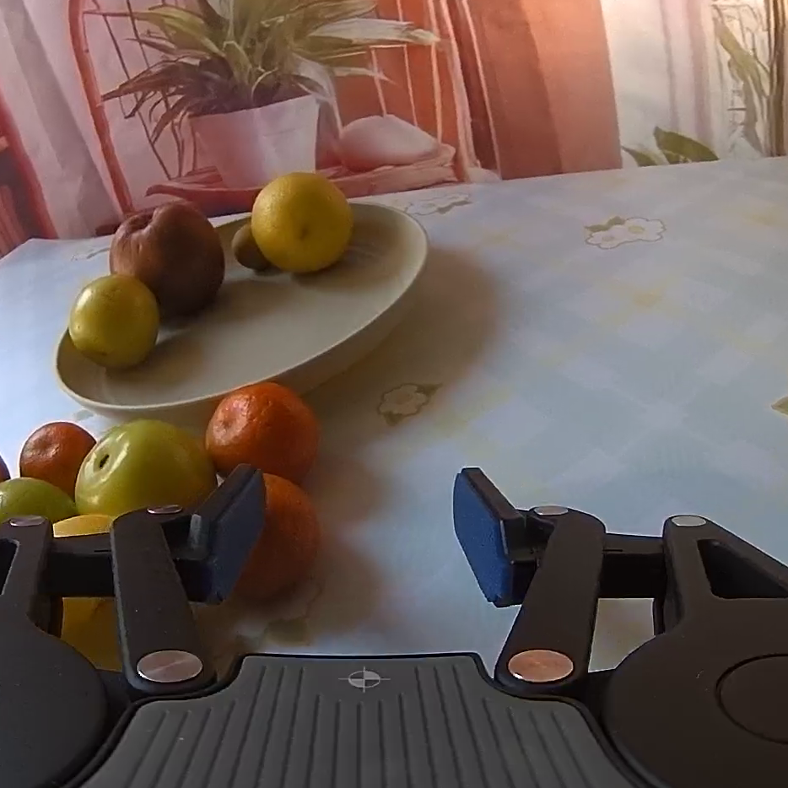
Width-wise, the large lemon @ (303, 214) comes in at 54 millimetres.
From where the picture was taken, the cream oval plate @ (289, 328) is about 302 millimetres away.
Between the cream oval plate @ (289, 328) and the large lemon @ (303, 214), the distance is 61 millimetres.
